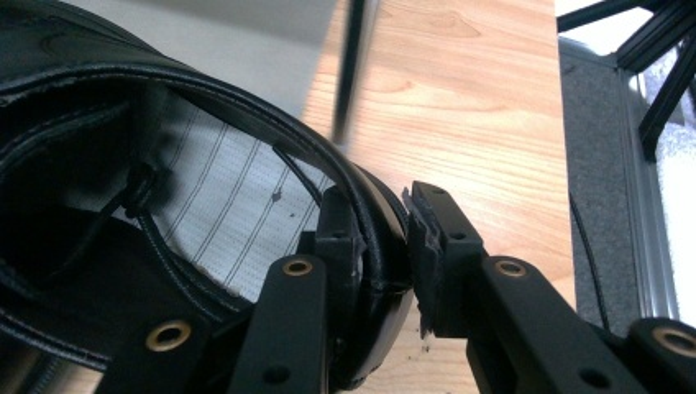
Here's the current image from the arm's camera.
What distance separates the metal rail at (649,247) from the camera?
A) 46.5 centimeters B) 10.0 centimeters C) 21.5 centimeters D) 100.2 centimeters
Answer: D
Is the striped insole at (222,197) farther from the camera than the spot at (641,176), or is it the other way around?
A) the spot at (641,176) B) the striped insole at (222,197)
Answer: A
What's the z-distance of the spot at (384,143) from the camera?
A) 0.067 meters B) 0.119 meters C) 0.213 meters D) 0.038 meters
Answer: C
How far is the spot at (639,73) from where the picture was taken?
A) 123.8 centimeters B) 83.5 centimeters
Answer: A
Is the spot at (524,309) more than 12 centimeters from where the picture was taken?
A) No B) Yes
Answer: A
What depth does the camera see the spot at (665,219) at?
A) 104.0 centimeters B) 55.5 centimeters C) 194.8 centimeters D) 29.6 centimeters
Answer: A
